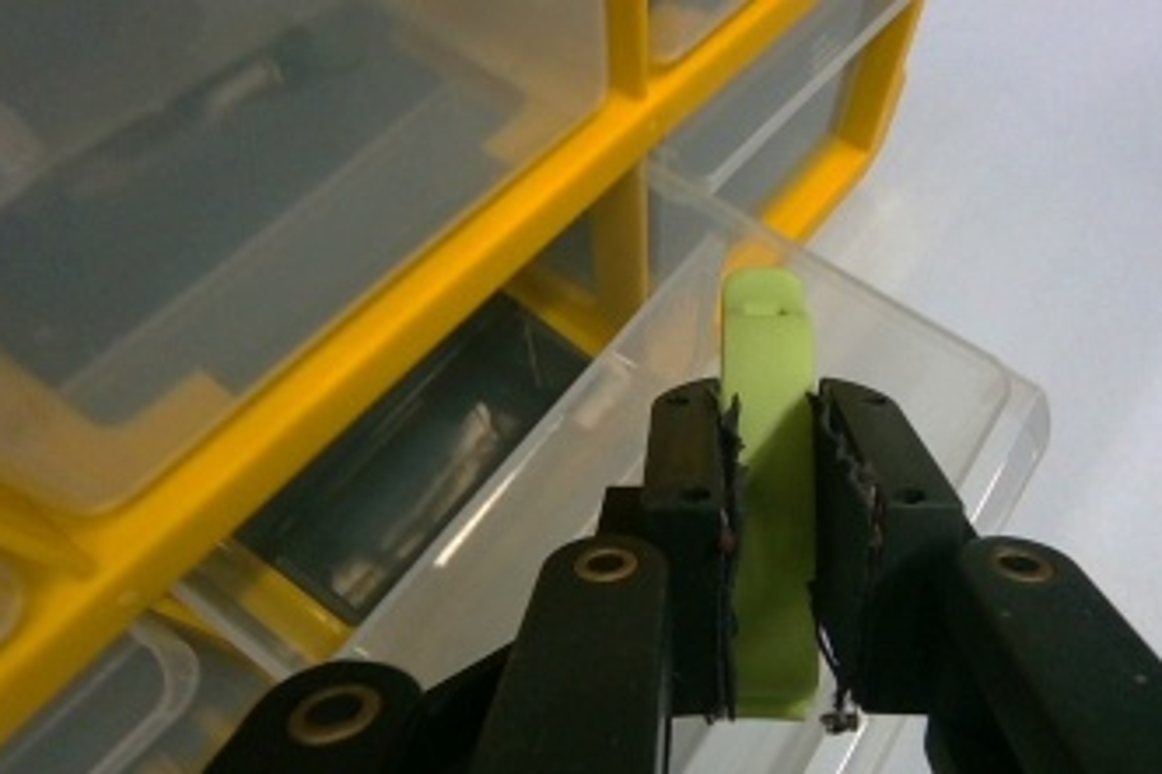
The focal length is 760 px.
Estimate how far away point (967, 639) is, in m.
0.066
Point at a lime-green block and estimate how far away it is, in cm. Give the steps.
Pixel: (764, 320)
Endpoints: (767, 271), (772, 715)
Apparent span = sqrt((772 - 767)^2 + (715 - 271)^2) = 444 px
True span: about 5.7 cm
Depth = focal length * true span / apparent span = 760 * 5.7 / 444 = 9.8 cm
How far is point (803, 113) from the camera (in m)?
0.236
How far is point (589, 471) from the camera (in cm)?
14.3
